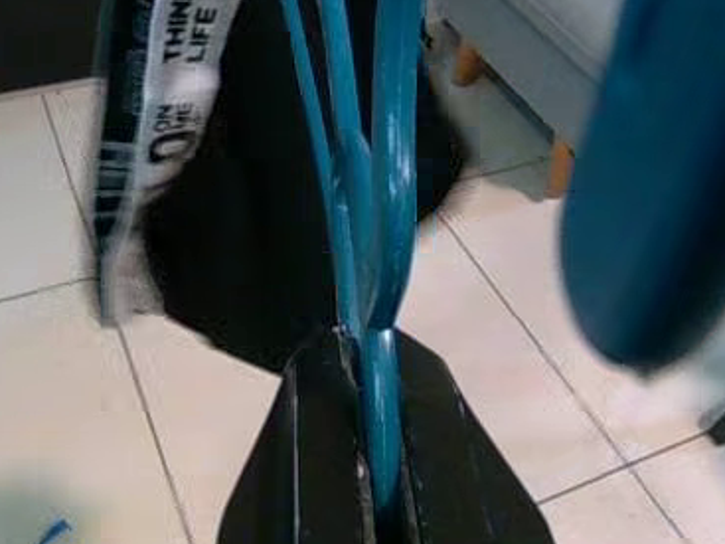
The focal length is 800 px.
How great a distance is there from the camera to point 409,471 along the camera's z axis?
0.074 metres

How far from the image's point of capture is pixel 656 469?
3.205ft

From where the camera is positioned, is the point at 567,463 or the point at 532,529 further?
the point at 567,463

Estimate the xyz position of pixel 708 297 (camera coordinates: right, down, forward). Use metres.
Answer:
(0.028, 0.002, 0.068)

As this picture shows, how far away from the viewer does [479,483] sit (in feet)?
0.249

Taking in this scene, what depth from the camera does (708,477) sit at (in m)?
0.972

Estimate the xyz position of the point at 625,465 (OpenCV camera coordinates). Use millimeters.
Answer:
(305, 225, 981)

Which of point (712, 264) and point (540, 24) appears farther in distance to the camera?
point (540, 24)

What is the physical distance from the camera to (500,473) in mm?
78

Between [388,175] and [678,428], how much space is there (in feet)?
3.301

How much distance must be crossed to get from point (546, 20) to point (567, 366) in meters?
0.467

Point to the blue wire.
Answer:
(340,175)

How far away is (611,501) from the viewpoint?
959 mm

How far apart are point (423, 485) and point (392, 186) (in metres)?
0.029

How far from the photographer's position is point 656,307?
0.069 metres

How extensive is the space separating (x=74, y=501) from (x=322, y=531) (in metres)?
0.904

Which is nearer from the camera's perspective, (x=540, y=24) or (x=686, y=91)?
(x=686, y=91)

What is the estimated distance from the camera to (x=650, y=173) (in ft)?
0.206
